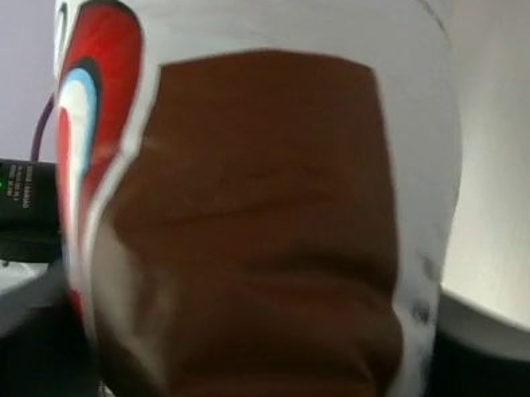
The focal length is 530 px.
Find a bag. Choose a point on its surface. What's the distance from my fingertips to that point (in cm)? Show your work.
Where the fingertips would meet: pixel (224, 240), depth ≈ 14.9 cm
Bag: pixel (259, 133), depth ≈ 7.6 cm
Ahead = object depth − fingertip depth = 7.6 − 14.9 = -7.3 cm
Right of the fingertips ≈ 0.6 cm
Down from the fingertips ≈ -2.5 cm
Distance = √(ahead² + right² + down²) = √((-7.3)² + 0.6² + (-2.5)²) = 7.7 cm
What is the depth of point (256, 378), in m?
0.068
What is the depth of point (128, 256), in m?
0.074
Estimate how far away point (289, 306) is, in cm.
7.0
